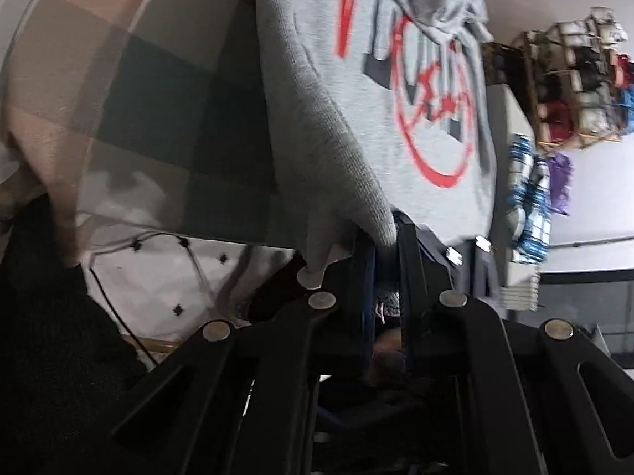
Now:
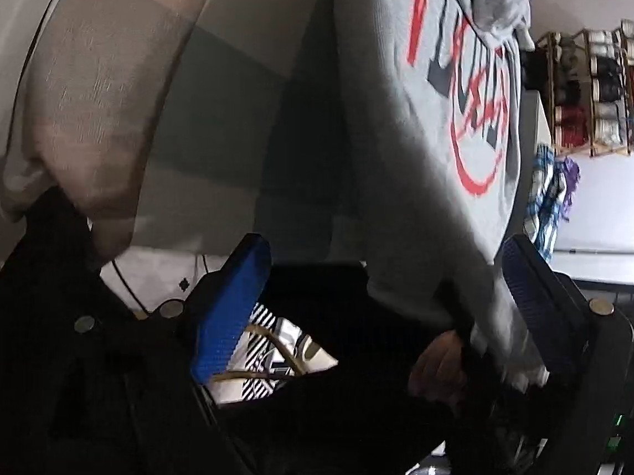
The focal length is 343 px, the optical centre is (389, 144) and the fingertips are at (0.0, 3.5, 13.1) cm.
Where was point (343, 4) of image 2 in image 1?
[259, 7]
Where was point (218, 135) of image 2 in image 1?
[151, 120]
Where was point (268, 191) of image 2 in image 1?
[200, 170]
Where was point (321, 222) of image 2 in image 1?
[257, 201]
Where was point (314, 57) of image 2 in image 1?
[238, 56]
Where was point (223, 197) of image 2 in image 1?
[158, 172]
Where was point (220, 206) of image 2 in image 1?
[155, 180]
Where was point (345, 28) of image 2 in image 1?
[260, 25]
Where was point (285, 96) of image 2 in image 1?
[212, 89]
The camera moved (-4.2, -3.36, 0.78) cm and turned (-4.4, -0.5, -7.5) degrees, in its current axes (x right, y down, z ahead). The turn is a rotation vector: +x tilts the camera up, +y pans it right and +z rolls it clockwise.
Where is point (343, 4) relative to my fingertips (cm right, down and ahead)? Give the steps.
In image 1: (259, 7)
Lens distortion: too large to triangulate
Depth ≈ 16.9 cm
Right of the camera ≈ -2.5 cm
Down from the camera ≈ -7.4 cm
Offset = (right, down, depth) - fingertips = (-2.5, -7.4, 16.9) - (0.0, 3.5, 13.1) = (-2.5, -10.9, 3.8) cm
Between the fingers? no
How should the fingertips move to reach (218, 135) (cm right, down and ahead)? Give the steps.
In image 1: (151, 120)
Lens distortion: too large to triangulate
Depth ≈ 12.7 cm
Right of the camera ≈ -6.9 cm
Down from the camera ≈ -0.3 cm
Offset = (right, down, depth) - fingertips = (-6.9, -0.3, 12.7) - (0.0, 3.5, 13.1) = (-6.9, -3.8, -0.4) cm
Between the fingers? no
